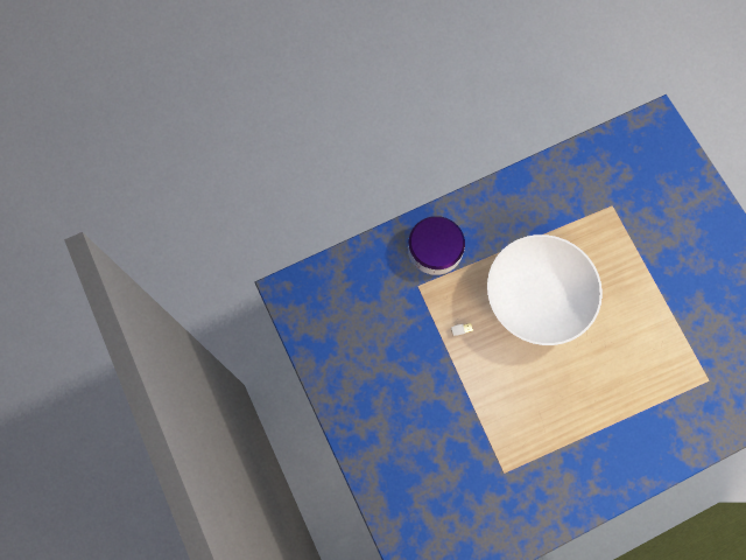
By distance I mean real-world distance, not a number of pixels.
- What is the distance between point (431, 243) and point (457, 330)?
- 13.5 cm.
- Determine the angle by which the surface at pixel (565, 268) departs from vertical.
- 48 deg.
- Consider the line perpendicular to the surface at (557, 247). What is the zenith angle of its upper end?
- 59 deg.
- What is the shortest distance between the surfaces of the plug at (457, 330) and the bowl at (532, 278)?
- 4.4 cm.
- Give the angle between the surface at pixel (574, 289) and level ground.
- 37 deg.
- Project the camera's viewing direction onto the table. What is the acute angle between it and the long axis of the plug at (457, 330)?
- 75 deg.
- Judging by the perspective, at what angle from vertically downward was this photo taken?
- 16 deg.
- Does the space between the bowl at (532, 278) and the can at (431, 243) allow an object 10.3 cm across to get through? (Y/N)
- N.
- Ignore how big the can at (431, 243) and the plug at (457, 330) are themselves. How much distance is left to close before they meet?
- 8.2 cm.
